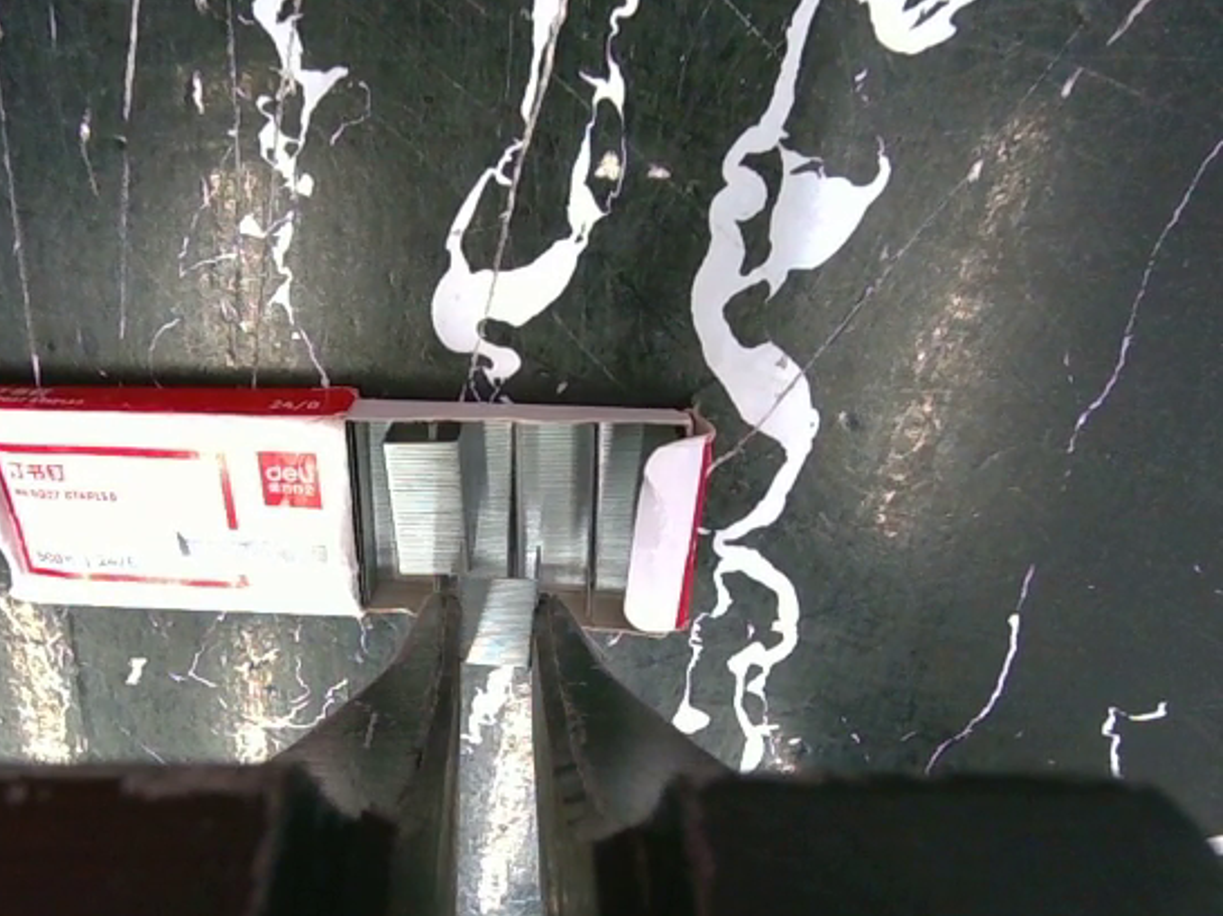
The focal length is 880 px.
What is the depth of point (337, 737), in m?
0.09
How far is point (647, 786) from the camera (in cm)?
7.3
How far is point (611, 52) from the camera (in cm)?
11.9
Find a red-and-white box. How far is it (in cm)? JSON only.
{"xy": [142, 499], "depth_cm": 14.7}
